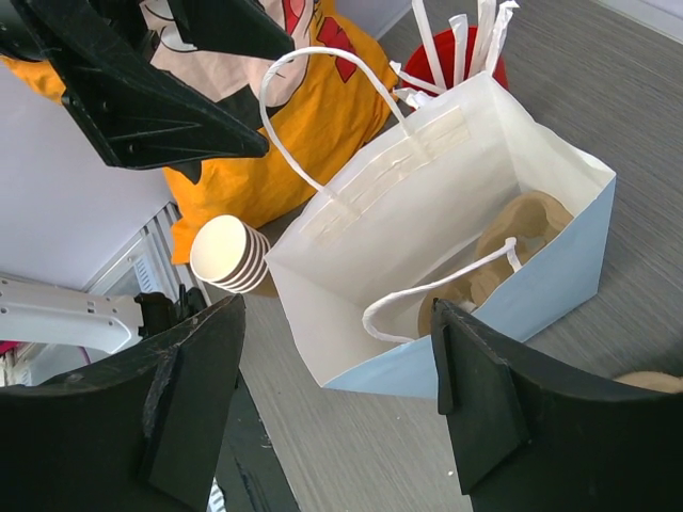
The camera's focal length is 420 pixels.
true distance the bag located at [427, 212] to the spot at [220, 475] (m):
0.471
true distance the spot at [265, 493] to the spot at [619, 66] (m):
0.703
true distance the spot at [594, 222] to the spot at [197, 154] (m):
0.235
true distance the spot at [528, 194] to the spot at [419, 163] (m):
0.128
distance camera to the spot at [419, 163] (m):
0.339
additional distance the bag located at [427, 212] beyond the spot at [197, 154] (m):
0.163
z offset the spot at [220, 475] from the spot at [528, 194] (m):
0.189
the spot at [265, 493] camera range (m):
0.546
